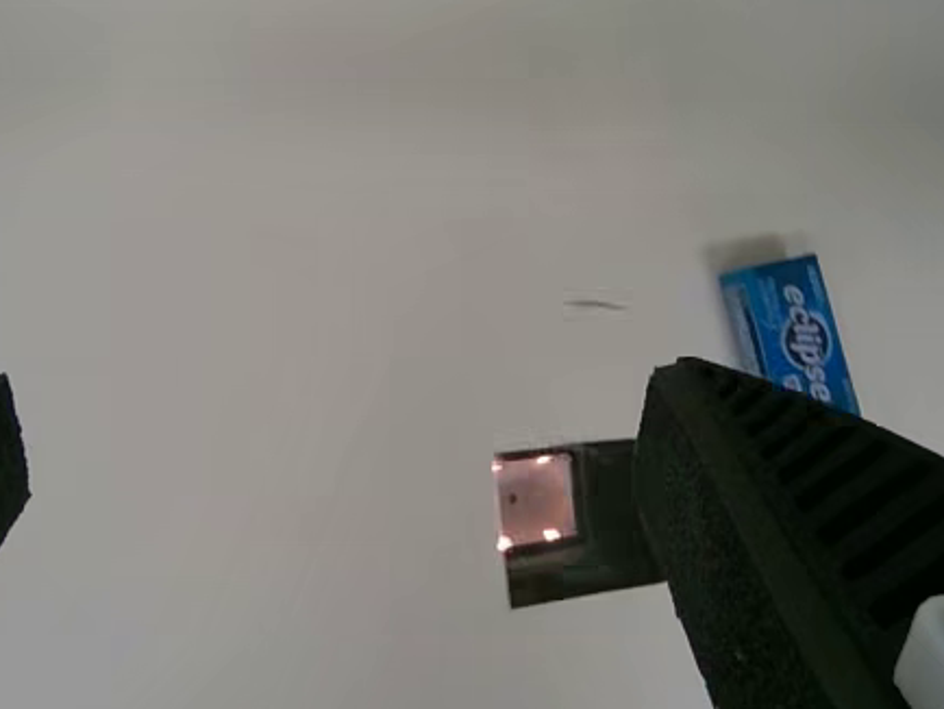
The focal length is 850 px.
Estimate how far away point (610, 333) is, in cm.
35.1
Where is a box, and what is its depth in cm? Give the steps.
Location: (795, 329)
Opposite edges: (739, 355), (835, 329)
Size in the image = sqrt((835 - 739)^2 + (355 - 329)^2) = 99 px
True size ≈ 3.9 cm
Depth = focal length * true size / size in the image = 850 * 3.9 / 99 = 33.5 cm
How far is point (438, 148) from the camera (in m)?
0.343
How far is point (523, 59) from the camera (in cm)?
35.6
